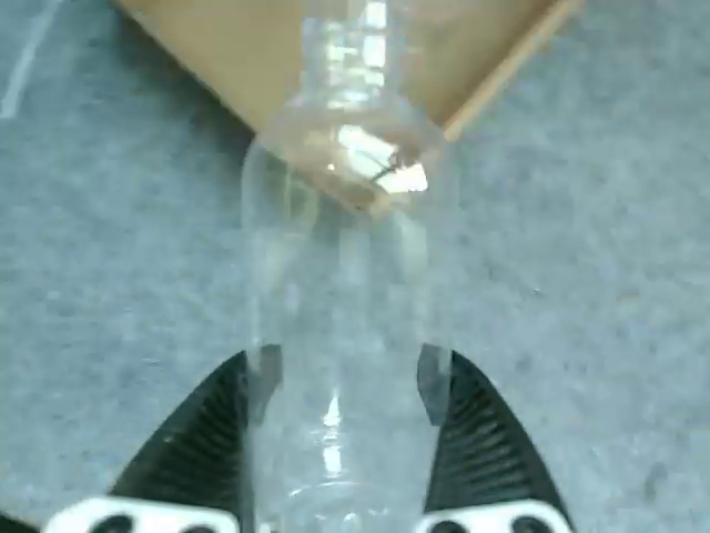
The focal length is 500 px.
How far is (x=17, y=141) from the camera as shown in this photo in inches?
8.77

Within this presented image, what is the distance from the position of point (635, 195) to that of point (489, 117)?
0.284 ft

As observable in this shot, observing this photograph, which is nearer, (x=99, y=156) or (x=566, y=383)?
(x=99, y=156)

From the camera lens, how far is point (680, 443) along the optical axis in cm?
27.9

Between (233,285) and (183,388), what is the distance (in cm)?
5.6

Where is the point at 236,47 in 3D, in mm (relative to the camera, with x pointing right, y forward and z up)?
(-59, 226, 99)

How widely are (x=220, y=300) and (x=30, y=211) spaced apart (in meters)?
0.092

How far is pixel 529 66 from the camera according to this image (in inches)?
9.58

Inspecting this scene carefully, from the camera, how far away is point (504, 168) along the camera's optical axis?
0.813 ft

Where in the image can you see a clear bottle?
(340, 278)

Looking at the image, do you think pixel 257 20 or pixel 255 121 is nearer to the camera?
pixel 255 121

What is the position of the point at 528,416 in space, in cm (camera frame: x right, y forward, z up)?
(8.6, 26.7, -8.0)

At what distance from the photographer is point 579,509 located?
27.8 centimetres

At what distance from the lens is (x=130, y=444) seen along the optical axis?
0.803 ft

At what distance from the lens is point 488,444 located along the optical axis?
0.297 feet

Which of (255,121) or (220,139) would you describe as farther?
(220,139)

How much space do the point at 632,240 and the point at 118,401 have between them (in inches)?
10.61

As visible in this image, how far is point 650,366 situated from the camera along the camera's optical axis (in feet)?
0.889
